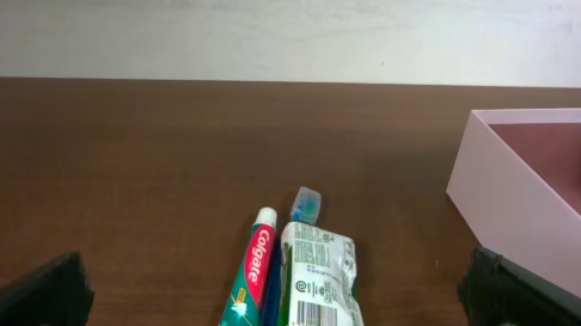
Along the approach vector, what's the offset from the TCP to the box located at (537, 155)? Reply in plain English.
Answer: Ignoring sideways offset, the box located at (537, 155) is ahead of the fingertips along the gripper's pointing direction by 25.1 cm.
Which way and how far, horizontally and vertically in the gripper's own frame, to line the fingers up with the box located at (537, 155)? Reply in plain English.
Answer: To line the gripper up with the box located at (537, 155) in its own frame, it should move 24.6 cm to the right and 10.9 cm down.
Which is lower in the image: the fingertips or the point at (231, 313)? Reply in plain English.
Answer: The point at (231, 313) is lower in the image.
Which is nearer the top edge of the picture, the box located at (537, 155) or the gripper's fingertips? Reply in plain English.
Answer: The box located at (537, 155) is nearer the top of the picture than the gripper's fingertips.
